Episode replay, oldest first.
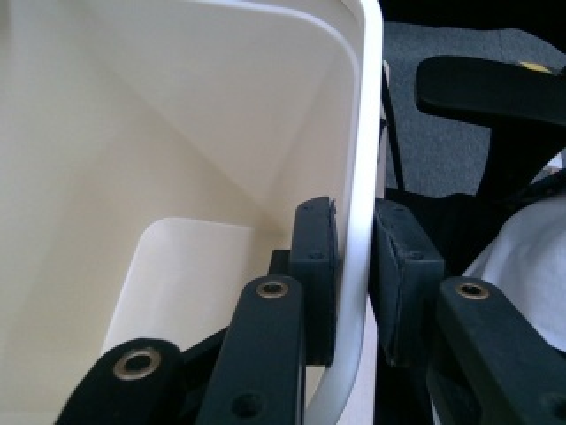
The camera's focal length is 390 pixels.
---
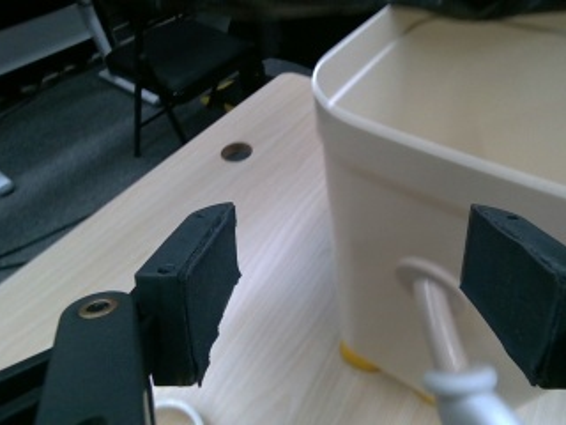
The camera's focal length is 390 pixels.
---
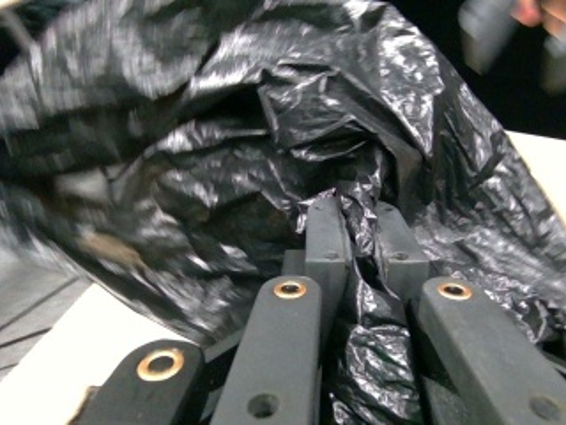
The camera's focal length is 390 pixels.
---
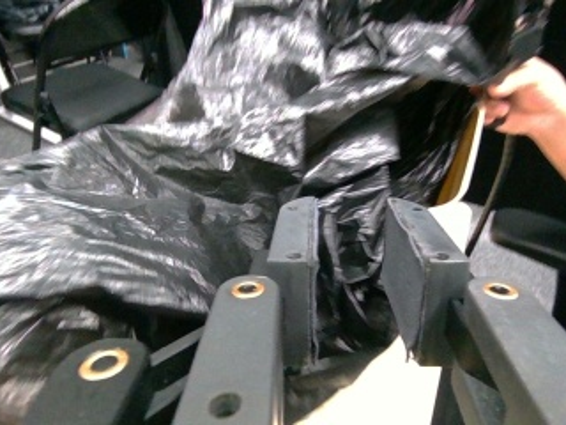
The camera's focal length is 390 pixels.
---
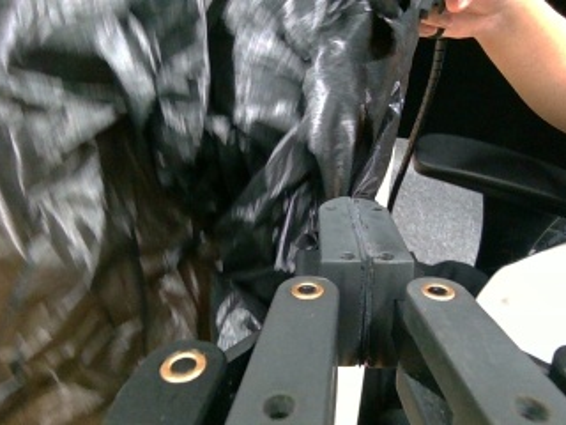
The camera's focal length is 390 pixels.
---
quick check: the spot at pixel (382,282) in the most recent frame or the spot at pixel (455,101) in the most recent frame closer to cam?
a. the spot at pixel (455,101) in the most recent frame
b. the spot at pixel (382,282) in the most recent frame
b

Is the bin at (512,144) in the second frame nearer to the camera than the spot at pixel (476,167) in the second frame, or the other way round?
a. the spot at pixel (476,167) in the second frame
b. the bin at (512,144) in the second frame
a

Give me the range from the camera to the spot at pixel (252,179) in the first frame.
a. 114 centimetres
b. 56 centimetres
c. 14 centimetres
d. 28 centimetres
d

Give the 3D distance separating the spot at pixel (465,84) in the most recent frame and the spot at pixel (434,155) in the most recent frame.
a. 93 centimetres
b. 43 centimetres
a

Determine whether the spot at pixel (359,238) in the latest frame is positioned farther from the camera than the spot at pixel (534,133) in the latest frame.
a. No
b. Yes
a

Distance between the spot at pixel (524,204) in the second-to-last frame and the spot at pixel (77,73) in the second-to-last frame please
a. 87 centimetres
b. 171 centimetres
b

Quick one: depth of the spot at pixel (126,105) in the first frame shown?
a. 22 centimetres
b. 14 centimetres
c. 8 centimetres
a

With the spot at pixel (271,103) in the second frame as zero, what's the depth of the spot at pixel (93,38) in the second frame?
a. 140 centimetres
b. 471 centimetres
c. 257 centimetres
a

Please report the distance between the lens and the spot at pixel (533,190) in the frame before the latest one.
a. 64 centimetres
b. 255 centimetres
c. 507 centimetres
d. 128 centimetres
d

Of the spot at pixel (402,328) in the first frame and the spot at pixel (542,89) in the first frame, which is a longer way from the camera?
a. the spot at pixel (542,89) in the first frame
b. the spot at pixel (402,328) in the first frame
a

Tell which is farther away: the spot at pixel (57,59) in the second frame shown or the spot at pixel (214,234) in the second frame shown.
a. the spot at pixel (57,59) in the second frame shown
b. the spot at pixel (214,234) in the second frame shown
a

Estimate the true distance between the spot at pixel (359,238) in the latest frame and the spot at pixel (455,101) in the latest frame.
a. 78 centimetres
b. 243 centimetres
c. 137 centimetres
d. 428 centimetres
c

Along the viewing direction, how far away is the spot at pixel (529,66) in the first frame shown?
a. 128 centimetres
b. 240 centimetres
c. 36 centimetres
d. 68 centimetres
a

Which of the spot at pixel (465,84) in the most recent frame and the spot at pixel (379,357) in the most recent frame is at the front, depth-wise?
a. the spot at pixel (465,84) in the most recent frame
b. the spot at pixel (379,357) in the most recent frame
b

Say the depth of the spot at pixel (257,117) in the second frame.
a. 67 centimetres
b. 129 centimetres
a

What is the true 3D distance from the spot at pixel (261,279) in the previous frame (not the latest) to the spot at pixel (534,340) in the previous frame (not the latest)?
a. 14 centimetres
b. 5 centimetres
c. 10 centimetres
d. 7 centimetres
b

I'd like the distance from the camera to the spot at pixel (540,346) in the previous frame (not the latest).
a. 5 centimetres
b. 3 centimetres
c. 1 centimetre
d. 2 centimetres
a

